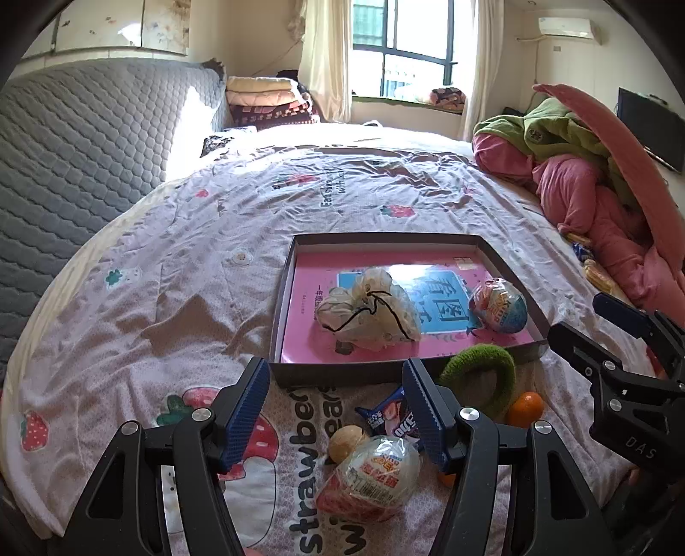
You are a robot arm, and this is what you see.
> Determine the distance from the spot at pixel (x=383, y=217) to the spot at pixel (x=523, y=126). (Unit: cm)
approx 83.5 cm
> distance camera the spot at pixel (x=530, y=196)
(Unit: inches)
The camera is 27.1 in from the spot at pixel (x=530, y=196).
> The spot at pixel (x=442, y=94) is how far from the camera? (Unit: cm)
Roughly 208.4 cm.
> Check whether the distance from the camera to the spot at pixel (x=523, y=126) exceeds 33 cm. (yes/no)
Yes
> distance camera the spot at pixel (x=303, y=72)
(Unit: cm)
It's 182.8 cm away.
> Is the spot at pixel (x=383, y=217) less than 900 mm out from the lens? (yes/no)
Yes
